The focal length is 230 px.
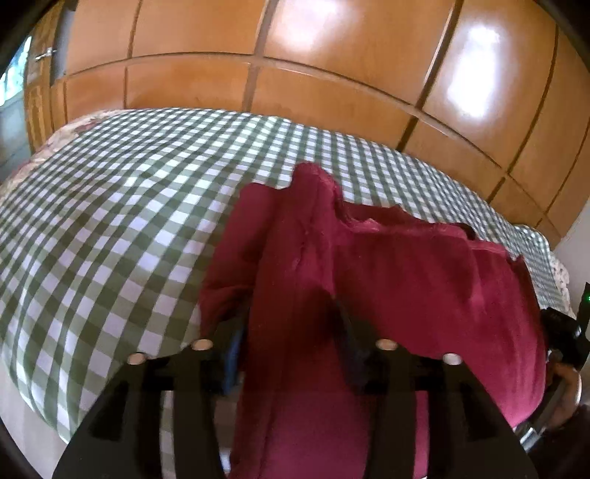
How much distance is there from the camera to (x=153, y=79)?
0.384 metres

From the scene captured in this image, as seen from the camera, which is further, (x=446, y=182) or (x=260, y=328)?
(x=446, y=182)

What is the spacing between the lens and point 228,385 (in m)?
0.066

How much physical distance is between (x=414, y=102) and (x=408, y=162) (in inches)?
6.17

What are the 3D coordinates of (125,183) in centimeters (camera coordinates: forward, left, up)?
(19.7, 19.1, 7.1)

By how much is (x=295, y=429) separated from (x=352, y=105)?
1.825 feet

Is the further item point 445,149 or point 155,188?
point 445,149

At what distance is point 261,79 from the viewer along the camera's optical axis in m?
0.409

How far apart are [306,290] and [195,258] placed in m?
0.098

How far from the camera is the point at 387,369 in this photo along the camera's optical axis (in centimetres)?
6.3

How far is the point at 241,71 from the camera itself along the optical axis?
15.54 inches

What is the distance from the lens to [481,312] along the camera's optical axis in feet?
0.466

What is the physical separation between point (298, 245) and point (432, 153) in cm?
55.3

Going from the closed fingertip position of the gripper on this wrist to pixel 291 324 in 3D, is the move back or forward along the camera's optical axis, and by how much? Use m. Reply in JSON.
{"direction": "back", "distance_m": 0.022}

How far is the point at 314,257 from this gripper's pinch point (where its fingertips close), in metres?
0.032

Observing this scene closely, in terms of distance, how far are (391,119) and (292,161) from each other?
1.037 feet

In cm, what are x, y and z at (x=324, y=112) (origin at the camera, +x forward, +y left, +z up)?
(45.8, -6.5, 30.9)

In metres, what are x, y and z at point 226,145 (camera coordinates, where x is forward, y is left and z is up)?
(0.308, 0.105, 0.153)

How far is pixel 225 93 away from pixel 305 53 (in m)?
0.209

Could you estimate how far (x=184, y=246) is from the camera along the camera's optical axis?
17.2cm

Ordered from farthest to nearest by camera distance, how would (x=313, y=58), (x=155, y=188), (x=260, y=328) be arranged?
(x=313, y=58), (x=155, y=188), (x=260, y=328)

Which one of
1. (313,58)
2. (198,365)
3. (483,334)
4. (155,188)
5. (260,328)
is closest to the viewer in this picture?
(198,365)

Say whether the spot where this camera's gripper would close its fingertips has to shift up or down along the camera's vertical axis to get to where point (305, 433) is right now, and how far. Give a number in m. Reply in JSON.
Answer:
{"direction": "down", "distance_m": 0.052}

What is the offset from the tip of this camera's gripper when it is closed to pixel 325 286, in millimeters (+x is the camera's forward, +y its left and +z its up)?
(5, -18, 12)

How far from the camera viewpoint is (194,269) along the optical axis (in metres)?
0.160

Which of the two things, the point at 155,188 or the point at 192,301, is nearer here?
the point at 192,301

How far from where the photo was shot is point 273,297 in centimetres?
11.3
